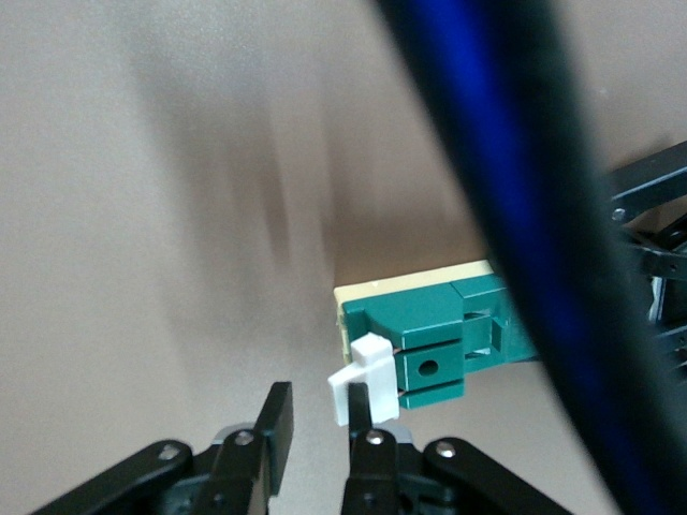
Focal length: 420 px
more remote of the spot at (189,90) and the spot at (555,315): the spot at (555,315)
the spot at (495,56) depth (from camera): 16.9 centimetres
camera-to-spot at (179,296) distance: 19.1 centimetres
